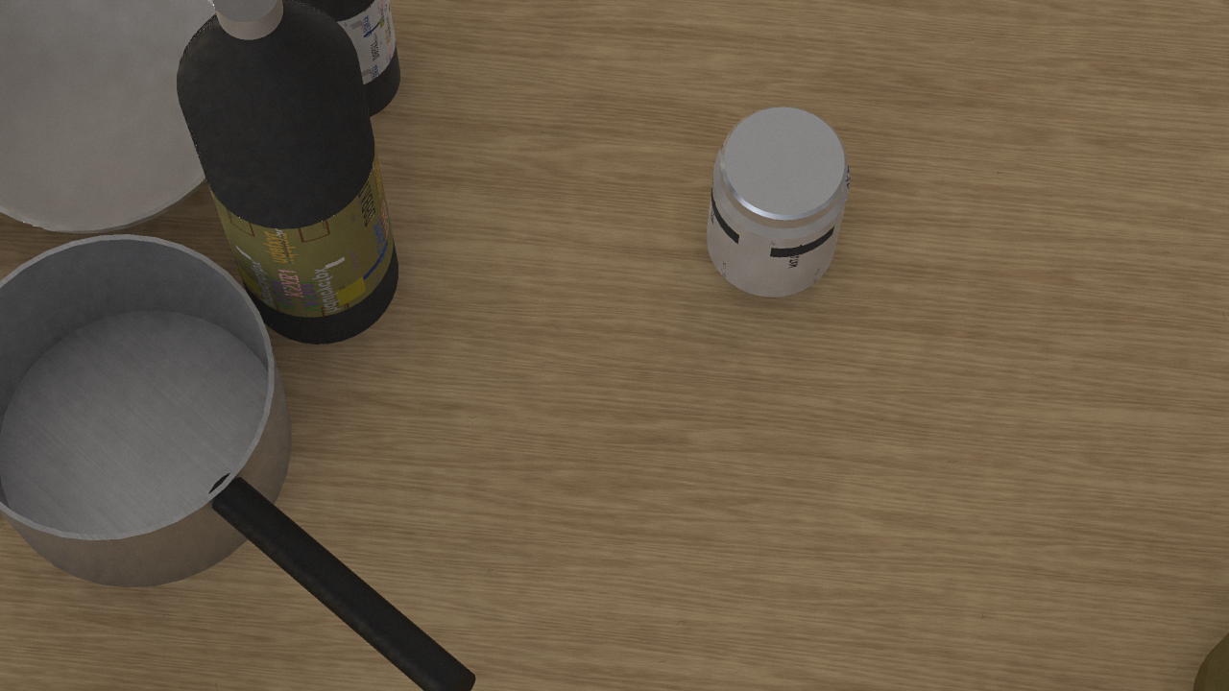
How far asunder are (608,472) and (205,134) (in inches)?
12.44

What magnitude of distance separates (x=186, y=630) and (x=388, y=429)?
6.12 inches

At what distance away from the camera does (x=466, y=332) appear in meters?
1.295

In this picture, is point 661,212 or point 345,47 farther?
point 661,212

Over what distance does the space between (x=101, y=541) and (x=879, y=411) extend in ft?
1.417

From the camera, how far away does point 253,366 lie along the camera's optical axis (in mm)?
1282

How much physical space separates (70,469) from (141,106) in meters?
0.227

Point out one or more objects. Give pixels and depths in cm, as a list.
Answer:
- bowl (95, 111): 134.1 cm
- pot (156, 428): 126.8 cm

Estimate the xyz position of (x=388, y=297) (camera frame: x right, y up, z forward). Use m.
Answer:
(-0.128, 0.027, 1.292)

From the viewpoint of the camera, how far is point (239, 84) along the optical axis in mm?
1050

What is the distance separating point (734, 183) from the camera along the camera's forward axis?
3.987 feet

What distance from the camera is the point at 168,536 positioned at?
3.827 ft

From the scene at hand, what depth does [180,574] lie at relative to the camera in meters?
1.230

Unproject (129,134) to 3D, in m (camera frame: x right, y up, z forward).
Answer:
(-0.284, 0.124, 1.336)

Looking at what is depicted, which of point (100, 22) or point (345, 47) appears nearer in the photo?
point (345, 47)

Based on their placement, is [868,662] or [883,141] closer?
[868,662]

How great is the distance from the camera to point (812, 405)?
1.280 meters

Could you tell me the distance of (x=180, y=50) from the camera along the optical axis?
1.340 metres
